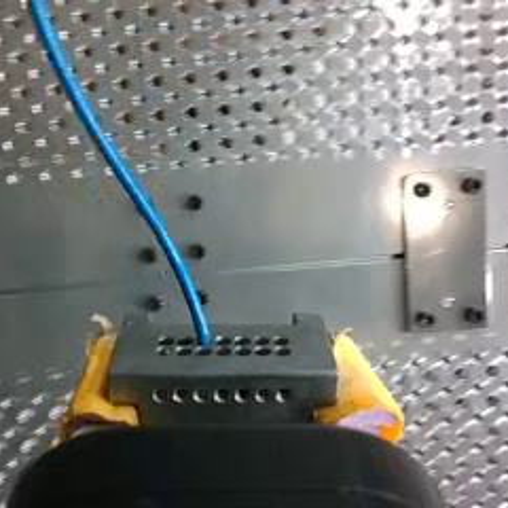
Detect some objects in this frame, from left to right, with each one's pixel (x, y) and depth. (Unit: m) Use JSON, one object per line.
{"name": "black bolt", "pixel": [153, 303], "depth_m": 0.401}
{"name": "black bolt", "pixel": [193, 202], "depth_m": 0.392}
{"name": "metal plate", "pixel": [443, 212], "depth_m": 0.393}
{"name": "black bolt", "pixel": [470, 314], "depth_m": 0.398}

